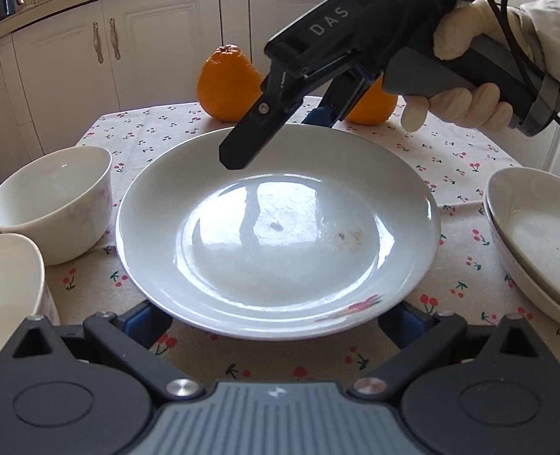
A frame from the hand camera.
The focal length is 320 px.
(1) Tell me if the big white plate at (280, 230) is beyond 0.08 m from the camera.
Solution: yes
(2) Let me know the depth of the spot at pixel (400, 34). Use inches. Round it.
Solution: It's roughly 6 in from the lens.
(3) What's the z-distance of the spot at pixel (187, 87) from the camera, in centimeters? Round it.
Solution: I'd estimate 94 cm.
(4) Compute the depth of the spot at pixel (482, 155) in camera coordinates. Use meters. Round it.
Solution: Estimated at 0.33 m.
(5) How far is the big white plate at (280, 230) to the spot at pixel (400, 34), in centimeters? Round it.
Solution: approx 14 cm
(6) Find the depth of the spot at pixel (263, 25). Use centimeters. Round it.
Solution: Roughly 84 cm.
